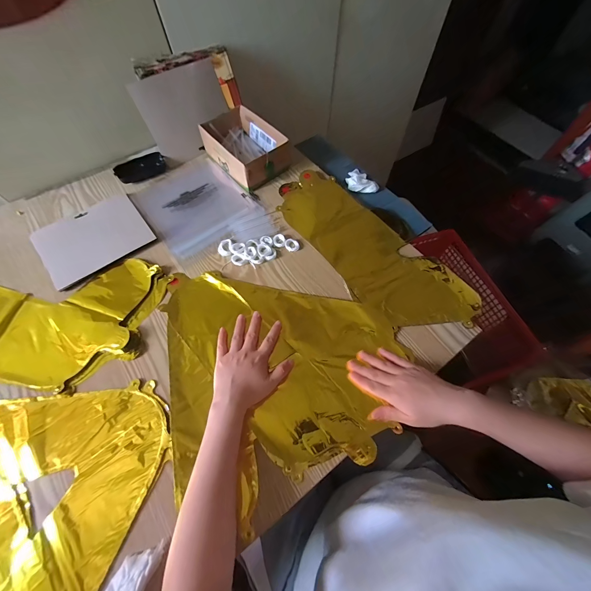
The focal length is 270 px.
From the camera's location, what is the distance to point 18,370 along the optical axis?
43.1cm

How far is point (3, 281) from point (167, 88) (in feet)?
1.697

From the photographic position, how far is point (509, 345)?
31.22 inches

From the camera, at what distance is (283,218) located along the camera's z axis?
57.6cm

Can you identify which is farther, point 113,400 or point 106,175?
point 106,175

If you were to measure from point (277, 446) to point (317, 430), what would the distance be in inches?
2.39

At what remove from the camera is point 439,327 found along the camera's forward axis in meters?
0.463

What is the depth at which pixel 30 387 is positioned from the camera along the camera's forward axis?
16.64 inches

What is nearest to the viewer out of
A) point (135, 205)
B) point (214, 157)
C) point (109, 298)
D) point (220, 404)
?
point (220, 404)

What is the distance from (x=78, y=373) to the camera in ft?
1.411

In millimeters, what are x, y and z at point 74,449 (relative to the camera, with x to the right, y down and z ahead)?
(-314, 218, 381)

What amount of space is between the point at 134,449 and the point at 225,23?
37.66 inches

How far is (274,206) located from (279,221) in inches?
1.87

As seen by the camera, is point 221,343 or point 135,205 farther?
point 135,205

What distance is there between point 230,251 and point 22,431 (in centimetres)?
41.5

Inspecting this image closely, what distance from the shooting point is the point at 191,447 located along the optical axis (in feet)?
1.260

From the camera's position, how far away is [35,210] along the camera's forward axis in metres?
0.594

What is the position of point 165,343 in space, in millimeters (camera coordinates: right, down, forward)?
(-220, 82, 454)

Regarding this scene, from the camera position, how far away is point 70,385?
42.3 centimetres

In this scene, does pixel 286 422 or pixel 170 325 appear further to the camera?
pixel 170 325

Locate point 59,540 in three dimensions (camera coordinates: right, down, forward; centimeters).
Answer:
(-29.8, 31.0, 33.9)

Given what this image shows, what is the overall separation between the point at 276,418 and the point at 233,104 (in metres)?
0.727

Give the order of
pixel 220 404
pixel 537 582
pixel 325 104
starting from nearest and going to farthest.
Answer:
pixel 537 582 < pixel 220 404 < pixel 325 104
